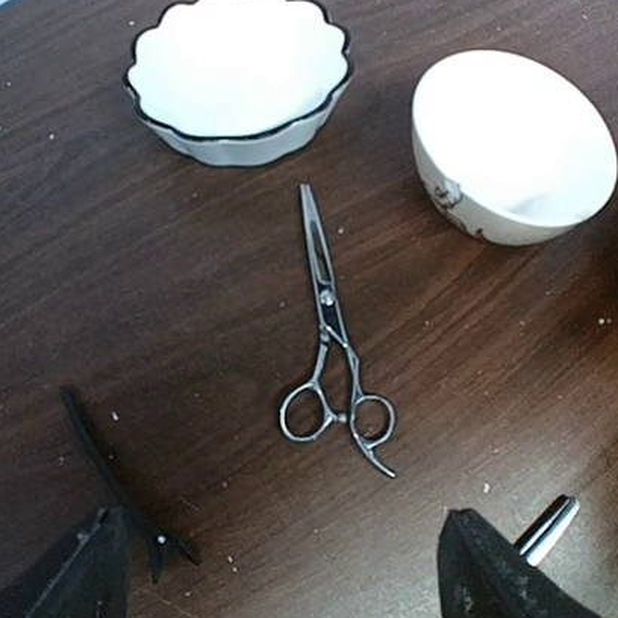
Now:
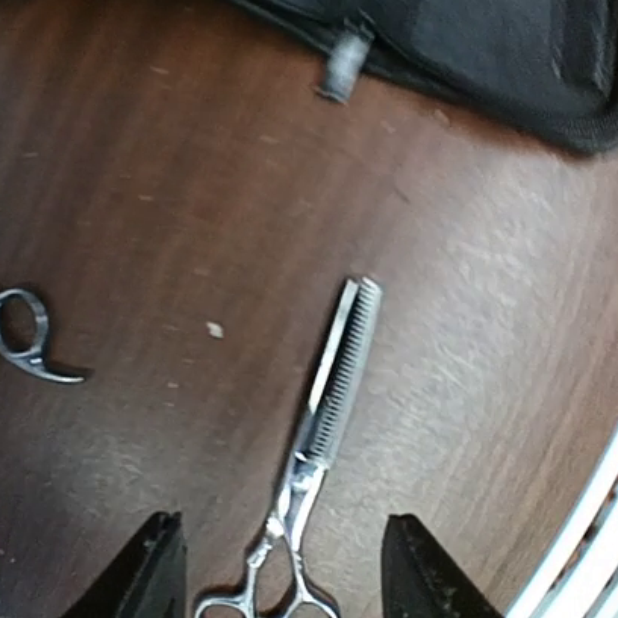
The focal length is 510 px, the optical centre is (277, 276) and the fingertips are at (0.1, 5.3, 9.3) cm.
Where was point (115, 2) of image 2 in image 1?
[508, 272]
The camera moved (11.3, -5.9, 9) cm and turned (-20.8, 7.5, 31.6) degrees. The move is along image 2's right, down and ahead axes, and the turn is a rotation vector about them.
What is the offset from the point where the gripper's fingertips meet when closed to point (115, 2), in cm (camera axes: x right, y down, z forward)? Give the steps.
Same point in image 1: (508, 272)
Lens distortion: too large to triangulate
Depth ≈ 16.9 cm
Right of the camera ≈ -6.2 cm
Down from the camera ≈ -10.4 cm
From the fingertips = (right, down, depth) - fingertips = (-6.2, -10.4, 16.9) - (0.1, 5.3, 9.3) = (-6.3, -15.7, 7.6) cm
Between the fingers? no
